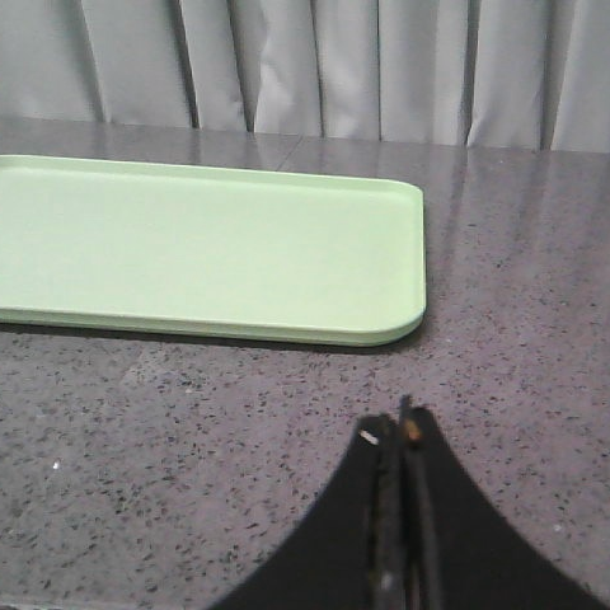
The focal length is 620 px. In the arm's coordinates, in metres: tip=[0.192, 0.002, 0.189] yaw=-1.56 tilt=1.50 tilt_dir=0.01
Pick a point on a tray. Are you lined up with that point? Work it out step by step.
Tray: at (99, 244)
Spot straight below the gripper: below the image
Error right in the image ~ -0.184 m
Error up in the image ~ 0.280 m
Image right, in the arm's axes = (cos(yaw), sin(yaw)) = (cos(-1.56), sin(-1.56)) = (0.011, -1.000)
Image up, in the arm's axes = (-sin(yaw), cos(yaw)) = (1.000, 0.011)
Move = error right * image right + error up * image up = -0.184 * (0.011, -1.000) + 0.280 * (1.000, 0.011) = (0.278, 0.187) m
New position = tip + move = (0.192, 0.002) + (0.278, 0.187) = (0.470, 0.189) m
Distance to move = sqrt(0.278**2 + 0.187**2) = 0.335 m
Lined up (within 0.02 m)? 0.335 >= 0.02, so no
